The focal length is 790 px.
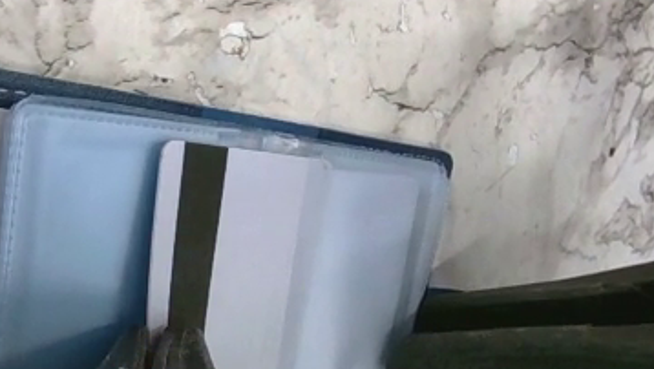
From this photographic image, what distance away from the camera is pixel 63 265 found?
0.428ft

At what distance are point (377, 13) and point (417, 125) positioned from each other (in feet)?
0.119

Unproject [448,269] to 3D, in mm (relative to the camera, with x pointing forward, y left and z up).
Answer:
(252, -36, -27)

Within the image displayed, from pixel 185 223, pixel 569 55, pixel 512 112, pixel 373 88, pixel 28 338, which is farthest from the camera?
pixel 569 55

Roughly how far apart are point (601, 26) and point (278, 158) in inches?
6.74

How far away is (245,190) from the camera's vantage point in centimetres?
16.2

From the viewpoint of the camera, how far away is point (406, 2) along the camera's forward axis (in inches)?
8.19

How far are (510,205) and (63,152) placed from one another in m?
0.180

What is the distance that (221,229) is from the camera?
0.158m

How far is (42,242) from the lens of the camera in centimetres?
12.6

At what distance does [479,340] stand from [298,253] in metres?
0.052

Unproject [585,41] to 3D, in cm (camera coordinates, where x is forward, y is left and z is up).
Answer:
(28.9, -8.5, 4.8)

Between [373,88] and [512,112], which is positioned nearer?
[373,88]

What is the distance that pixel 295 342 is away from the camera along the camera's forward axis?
0.609 feet

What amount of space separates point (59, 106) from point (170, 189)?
0.090 ft

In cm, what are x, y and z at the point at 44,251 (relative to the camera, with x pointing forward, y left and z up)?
(12.7, 4.7, -1.1)

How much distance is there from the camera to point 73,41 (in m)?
0.136

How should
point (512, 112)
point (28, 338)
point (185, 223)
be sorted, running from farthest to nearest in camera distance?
point (512, 112) > point (185, 223) > point (28, 338)

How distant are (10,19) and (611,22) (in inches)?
9.19

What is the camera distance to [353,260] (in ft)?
0.647

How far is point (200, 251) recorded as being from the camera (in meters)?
0.154

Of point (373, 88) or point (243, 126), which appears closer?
point (243, 126)

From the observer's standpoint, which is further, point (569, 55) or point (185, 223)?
point (569, 55)
